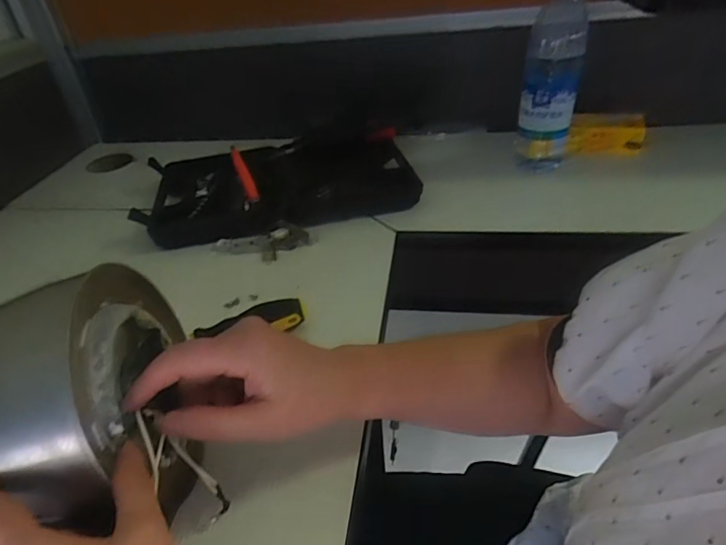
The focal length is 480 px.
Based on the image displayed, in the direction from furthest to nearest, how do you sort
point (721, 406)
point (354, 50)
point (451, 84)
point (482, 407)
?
point (451, 84)
point (354, 50)
point (482, 407)
point (721, 406)

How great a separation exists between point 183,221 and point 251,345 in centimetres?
37.6

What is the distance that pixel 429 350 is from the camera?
34.6 cm

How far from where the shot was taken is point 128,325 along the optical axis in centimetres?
29.0

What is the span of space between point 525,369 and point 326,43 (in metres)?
0.550

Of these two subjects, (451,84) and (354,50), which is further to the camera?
(451,84)

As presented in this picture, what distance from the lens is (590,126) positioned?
0.672m

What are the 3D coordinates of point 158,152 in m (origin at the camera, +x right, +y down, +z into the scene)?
(-0.355, -0.204, 0.820)

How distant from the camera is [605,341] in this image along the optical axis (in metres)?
0.318

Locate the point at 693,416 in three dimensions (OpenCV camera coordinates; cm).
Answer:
(16.5, 7.3, 24.6)

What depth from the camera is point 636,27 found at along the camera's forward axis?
689 mm

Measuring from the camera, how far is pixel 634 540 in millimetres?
236

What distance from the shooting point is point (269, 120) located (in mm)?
971

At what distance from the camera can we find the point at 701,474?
8.81 inches

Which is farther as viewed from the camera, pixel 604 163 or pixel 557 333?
pixel 604 163

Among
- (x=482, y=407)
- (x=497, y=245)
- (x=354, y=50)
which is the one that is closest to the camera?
(x=482, y=407)

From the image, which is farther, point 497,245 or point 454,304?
point 454,304

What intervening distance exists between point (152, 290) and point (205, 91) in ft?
2.083

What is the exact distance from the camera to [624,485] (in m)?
0.255

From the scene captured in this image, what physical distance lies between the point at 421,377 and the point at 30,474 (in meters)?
0.228

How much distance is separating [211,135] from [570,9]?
0.691m

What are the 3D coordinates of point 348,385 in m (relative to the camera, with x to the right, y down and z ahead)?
(-0.009, 0.068, 0.280)

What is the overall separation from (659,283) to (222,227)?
1.468 ft
